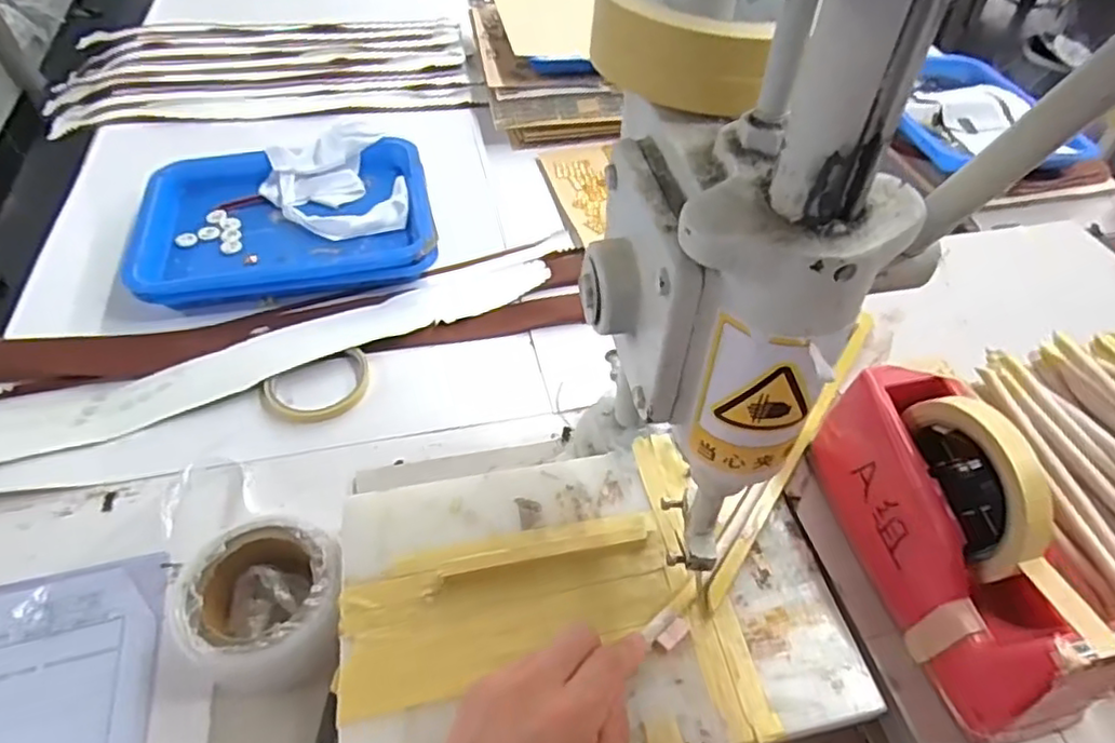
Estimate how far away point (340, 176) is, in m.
0.712
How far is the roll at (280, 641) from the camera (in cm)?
43.3
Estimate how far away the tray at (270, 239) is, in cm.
71.5
